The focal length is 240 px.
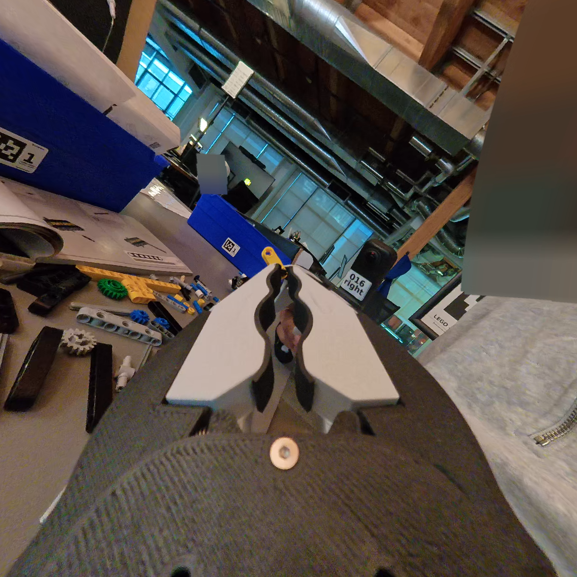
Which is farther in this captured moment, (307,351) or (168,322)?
(168,322)

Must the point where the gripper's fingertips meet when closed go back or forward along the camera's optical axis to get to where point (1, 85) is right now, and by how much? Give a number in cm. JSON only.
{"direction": "forward", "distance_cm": 2.6}

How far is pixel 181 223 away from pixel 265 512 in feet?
2.023

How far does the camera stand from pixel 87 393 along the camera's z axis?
0.125 metres

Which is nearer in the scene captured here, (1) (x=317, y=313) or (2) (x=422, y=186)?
(1) (x=317, y=313)

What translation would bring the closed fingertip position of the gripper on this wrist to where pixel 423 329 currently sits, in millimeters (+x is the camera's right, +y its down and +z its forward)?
(421, 142, 601)

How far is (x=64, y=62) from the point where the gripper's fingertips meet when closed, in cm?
24.8

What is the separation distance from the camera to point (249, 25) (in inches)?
151.26

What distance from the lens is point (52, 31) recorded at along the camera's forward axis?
17.7cm

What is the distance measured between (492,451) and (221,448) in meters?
0.255

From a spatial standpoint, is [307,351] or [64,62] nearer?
[307,351]

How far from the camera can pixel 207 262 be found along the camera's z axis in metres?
0.464

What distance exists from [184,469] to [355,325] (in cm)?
6.5

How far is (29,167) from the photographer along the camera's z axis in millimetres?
230

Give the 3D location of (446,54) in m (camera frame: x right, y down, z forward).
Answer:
(1.652, -2.452, 2.537)

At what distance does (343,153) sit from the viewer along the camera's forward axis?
4485 mm

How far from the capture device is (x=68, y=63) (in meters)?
0.196

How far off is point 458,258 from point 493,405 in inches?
180.03

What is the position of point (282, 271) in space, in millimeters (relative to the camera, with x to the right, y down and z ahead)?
(-3, -9, 136)

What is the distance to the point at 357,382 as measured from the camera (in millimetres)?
69

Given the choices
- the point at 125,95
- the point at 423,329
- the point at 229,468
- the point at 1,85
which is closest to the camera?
the point at 229,468

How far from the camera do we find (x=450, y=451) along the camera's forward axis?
54 millimetres

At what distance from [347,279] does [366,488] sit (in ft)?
1.018

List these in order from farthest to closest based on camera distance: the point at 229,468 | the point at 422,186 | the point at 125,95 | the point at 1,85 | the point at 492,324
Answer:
the point at 422,186, the point at 492,324, the point at 125,95, the point at 1,85, the point at 229,468

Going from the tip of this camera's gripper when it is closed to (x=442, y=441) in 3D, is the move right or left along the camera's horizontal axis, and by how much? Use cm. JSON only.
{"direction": "right", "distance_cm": 3.6}

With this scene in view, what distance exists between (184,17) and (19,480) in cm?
680.9

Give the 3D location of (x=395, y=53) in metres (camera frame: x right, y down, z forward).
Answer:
(1.011, -2.223, 2.291)
